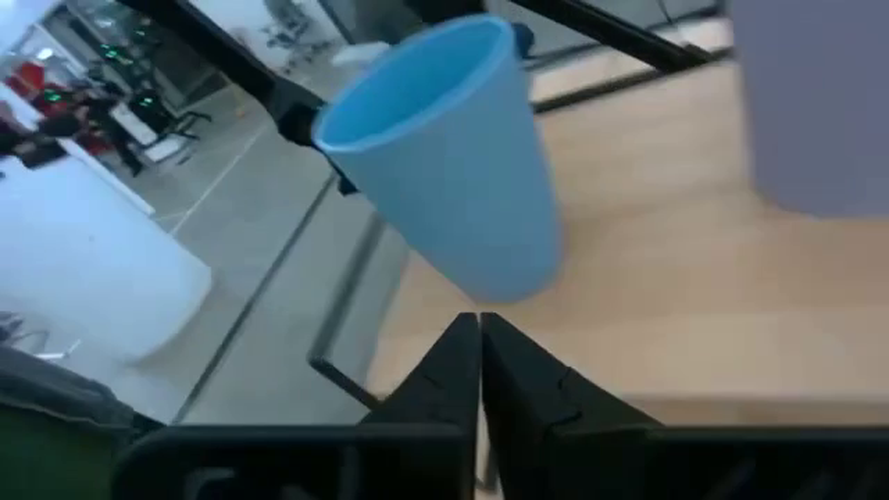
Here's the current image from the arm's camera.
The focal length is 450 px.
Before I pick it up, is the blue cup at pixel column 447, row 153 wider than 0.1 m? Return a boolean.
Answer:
False
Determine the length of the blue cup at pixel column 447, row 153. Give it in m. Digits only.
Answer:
0.117
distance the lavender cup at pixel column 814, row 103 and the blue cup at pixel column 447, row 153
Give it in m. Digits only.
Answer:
0.109
